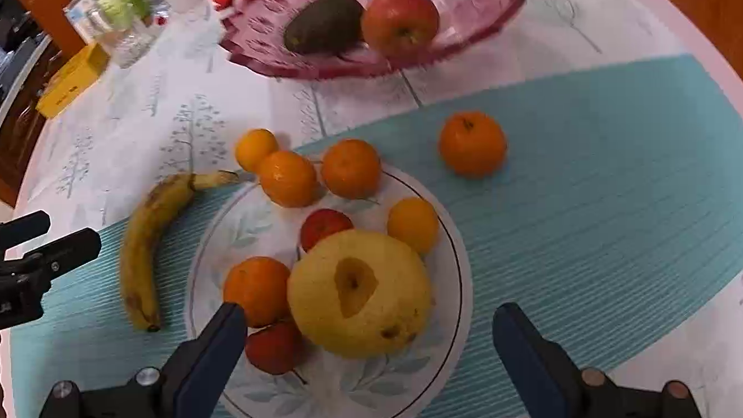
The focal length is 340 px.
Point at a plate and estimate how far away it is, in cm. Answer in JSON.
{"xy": [413, 379], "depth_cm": 18.0}
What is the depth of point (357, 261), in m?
0.159
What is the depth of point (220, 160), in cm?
27.7
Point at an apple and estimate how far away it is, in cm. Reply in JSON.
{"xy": [399, 21], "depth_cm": 23.5}
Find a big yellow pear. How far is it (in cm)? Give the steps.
Position in the image: (360, 292)
Opposite edges: (289, 305), (429, 280)
Size in pixels = sqrt((429 - 289)^2 + (305 - 280)^2) = 142 px
True size: about 6.9 cm
Depth = focal length * true size / size in pixels = 340 * 6.9 / 142 = 16.5 cm
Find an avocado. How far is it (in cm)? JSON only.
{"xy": [323, 24], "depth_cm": 25.6}
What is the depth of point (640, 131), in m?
0.217
